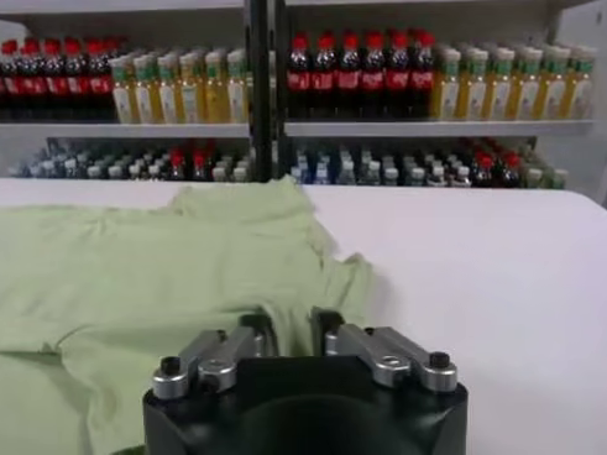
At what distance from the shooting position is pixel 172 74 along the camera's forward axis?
1231 mm

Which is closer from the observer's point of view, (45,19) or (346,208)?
(346,208)

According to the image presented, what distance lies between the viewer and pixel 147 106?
1254 millimetres

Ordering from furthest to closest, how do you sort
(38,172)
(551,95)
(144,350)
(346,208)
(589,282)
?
1. (38,172)
2. (551,95)
3. (346,208)
4. (589,282)
5. (144,350)

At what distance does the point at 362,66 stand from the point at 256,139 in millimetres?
375

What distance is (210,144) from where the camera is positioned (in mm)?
1466

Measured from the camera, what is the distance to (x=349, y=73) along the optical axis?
1.200 m

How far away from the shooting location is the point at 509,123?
3.946ft

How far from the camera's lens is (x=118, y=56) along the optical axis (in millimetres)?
1292

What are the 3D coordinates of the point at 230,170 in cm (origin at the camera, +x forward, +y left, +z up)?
(139.2, 25.1, 19.6)

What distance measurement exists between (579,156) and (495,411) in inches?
60.99

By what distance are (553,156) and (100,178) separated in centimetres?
163.1

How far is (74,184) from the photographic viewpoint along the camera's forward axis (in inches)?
22.45

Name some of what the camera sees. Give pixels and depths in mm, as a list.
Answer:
- cloth [68, 284]: 354 mm

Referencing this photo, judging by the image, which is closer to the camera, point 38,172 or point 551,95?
point 551,95

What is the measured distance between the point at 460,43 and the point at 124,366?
137.6 cm

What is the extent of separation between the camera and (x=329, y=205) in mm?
507

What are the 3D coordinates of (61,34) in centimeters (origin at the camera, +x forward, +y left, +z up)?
(145.9, 89.4, 71.3)
